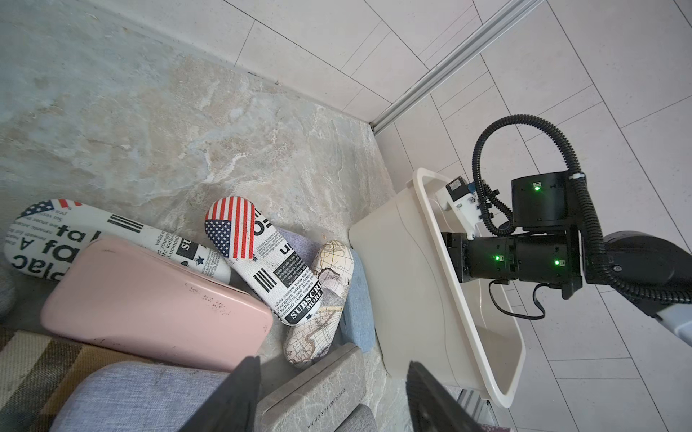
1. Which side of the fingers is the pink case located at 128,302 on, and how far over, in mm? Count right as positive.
-159
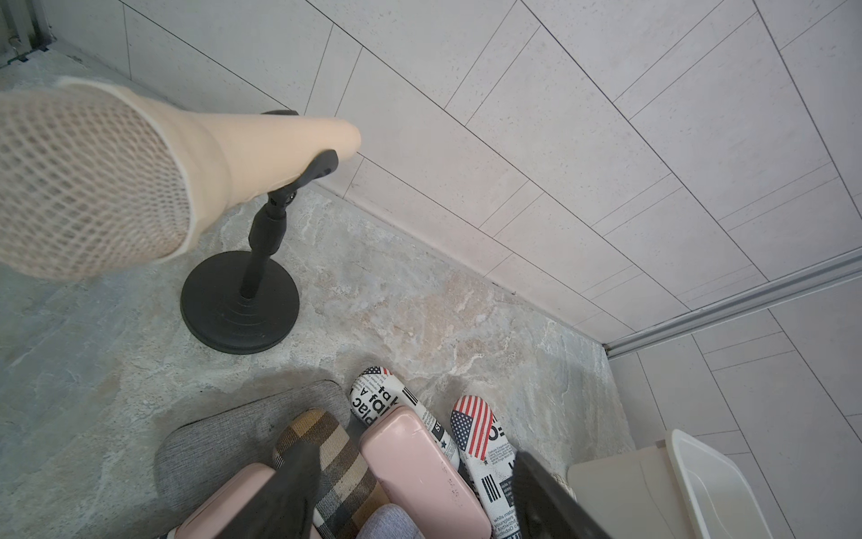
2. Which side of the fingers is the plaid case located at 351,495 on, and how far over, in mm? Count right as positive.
-58
